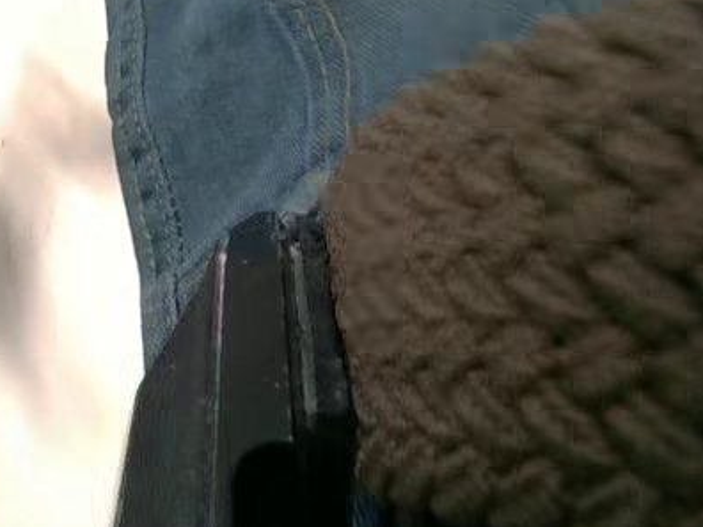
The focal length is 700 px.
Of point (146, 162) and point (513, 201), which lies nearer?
point (513, 201)

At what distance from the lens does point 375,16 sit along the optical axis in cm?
13.4

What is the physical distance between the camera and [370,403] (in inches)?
2.45

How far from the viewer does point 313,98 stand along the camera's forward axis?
141 mm

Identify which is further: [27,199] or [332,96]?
[27,199]

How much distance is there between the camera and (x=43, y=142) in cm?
28.5

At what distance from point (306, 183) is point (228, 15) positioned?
0.191 feet

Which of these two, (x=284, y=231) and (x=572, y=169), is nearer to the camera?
(x=572, y=169)

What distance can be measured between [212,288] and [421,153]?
0.081 feet

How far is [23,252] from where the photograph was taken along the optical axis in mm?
281

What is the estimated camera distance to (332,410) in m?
0.06

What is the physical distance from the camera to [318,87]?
14.0 centimetres

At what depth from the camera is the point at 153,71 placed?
189 mm

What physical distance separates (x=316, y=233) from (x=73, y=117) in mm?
224

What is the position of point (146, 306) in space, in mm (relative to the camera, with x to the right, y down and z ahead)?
(-51, 10, 169)

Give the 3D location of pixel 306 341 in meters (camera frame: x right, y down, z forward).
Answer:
(-0.004, 0.007, 0.065)

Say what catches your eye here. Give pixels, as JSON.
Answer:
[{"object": "weave", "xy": [611, 371]}]
